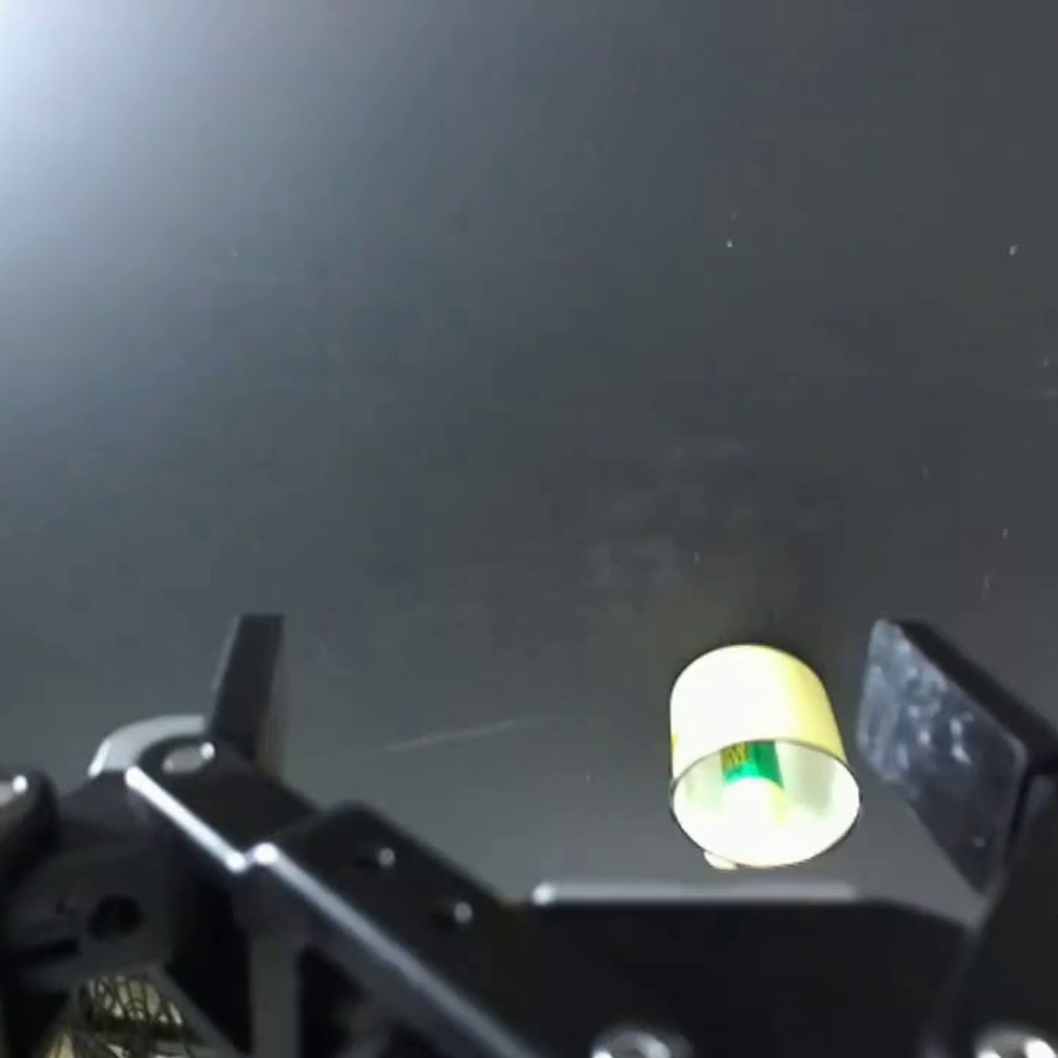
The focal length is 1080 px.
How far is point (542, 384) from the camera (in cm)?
54.9
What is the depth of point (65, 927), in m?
0.110
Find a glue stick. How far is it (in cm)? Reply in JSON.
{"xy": [750, 761], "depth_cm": 55.4}
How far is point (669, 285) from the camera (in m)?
0.512
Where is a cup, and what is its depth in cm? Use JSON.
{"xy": [747, 692], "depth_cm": 57.6}
